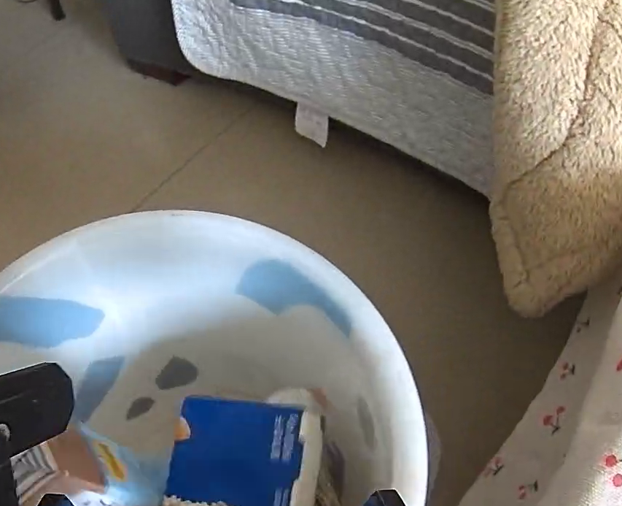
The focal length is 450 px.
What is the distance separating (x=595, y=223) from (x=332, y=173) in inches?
17.15

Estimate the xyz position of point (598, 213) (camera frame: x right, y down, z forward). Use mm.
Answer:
(149, -27, 227)

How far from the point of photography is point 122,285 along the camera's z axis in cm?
20.0

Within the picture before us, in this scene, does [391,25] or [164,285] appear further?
[391,25]

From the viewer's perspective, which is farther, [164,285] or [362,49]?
[362,49]

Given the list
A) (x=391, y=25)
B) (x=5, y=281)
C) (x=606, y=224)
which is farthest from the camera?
(x=391, y=25)

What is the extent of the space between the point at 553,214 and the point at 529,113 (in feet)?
0.174

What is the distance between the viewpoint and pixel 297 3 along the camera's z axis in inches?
17.24

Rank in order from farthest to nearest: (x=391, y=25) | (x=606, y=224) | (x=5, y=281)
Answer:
1. (x=391, y=25)
2. (x=606, y=224)
3. (x=5, y=281)

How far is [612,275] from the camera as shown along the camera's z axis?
23.4 centimetres

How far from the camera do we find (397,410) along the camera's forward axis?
157 millimetres

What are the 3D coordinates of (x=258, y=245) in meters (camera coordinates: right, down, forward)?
(-0.019, -0.003, 0.184)

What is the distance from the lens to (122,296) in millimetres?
204

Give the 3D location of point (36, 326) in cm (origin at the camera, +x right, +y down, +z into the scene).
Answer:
(-11.6, 2.8, 18.5)

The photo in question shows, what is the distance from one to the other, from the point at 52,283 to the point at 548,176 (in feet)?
0.798

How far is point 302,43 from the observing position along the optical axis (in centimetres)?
47.6

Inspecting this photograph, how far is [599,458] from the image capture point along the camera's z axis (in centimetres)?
13.2

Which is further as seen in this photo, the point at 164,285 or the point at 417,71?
the point at 417,71

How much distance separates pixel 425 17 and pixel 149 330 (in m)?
0.322

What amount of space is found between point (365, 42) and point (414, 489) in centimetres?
38.9

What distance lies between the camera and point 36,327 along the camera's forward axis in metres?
0.185

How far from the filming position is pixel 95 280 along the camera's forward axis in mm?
194

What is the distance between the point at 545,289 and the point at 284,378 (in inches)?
5.89
